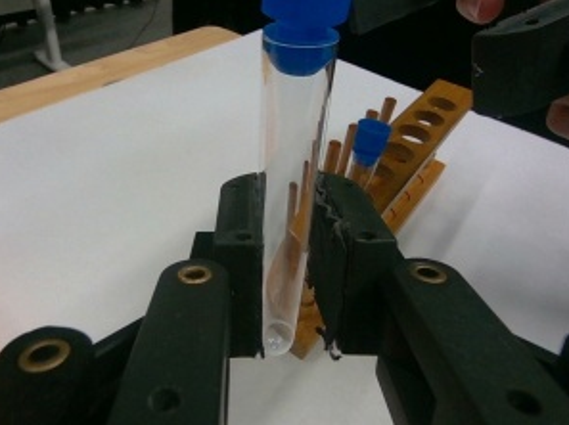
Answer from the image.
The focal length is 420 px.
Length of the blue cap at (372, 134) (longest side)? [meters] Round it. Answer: 0.02 metres.
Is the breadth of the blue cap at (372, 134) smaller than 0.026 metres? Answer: Yes.
